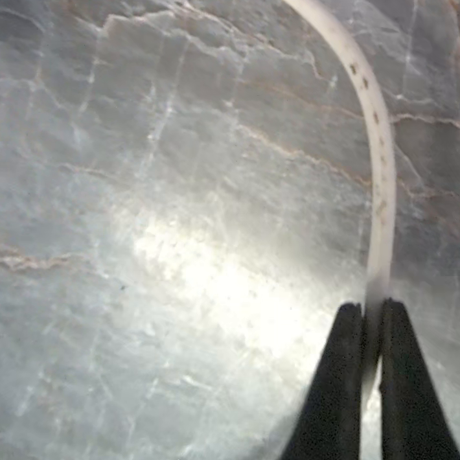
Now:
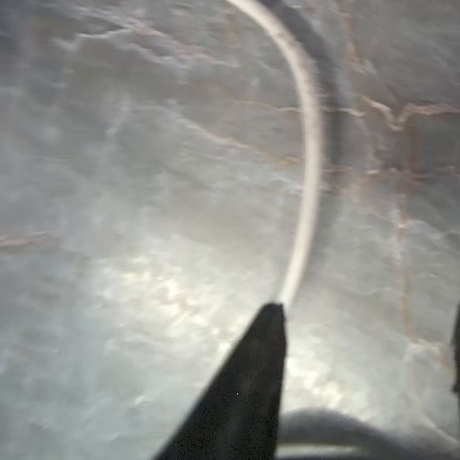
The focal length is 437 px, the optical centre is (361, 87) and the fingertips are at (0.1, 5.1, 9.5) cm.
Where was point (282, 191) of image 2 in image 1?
[363, 218]
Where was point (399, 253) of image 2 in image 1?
out of view
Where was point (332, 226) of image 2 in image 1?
[426, 262]
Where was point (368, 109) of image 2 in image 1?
out of view
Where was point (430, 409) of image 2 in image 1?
out of view
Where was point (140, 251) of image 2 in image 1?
[189, 281]
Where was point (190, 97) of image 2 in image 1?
[250, 99]
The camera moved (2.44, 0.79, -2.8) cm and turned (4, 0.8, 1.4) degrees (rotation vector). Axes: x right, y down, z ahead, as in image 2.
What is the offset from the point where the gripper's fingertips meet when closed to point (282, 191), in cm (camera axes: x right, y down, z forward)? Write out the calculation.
Same point in image 1: (363, 218)
Lens distortion: small
Corrected for the turn = (363, 218) rotated by (-4, -0.8, -1.4) degrees = (361, 252)
Parallax in x = 361 − 282 = 79 px
Pixels from centre = 361 − 361 = 0 px
Depth = (focal length × move right − pixels from centre × move ahead) ÷ parallax = (437 × 2.44 − 0 × (-2.8)) ÷ 79 = (1066.28 − 0) ÷ 79 = 1066.28 ÷ 79 = 13.5 cm
Right of the camera ≈ -2.5 cm
Down from the camera ≈ 3.0 cm
Offset = (right, down, depth) − fingertips = (-2.5, 3.0, 13.5) − (0.1, 5.1, 9.5) = (-2.6, -2.1, 4.0) cm
Between the fingers? no
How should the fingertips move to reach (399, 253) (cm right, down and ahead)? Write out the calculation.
Same point in image 1: out of view, so can't triangulate
Estimated depth ≈ 13.2 cm
Right of the camera ≈ 1.1 cm
Down from the camera ≈ 4.7 cm
Offset = (right, down, depth) − fingertips = (1.1, 4.7, 13.2) − (0.1, 5.1, 9.5) = (1.0, -0.4, 3.7) cm
Between the fingers? no
